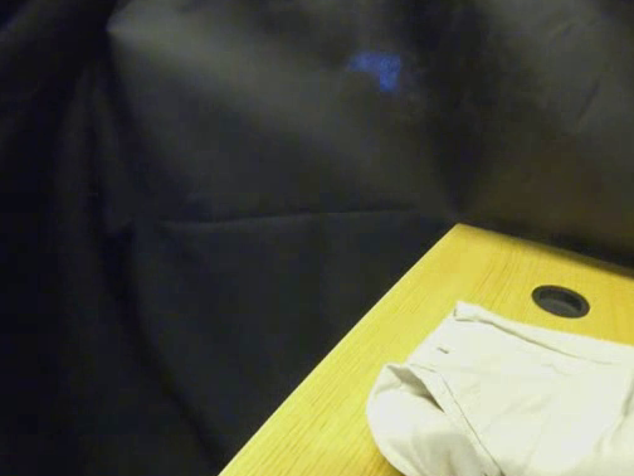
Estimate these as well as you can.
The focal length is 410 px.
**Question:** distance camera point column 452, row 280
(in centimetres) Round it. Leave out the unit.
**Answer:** 36

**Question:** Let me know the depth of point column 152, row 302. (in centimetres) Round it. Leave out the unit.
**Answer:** 53

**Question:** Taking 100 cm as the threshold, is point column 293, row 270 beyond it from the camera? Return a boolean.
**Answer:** False

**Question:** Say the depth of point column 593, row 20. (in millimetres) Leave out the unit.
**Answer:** 258

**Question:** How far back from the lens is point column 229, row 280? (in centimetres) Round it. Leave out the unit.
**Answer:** 50

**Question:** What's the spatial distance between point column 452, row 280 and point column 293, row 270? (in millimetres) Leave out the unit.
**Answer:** 200

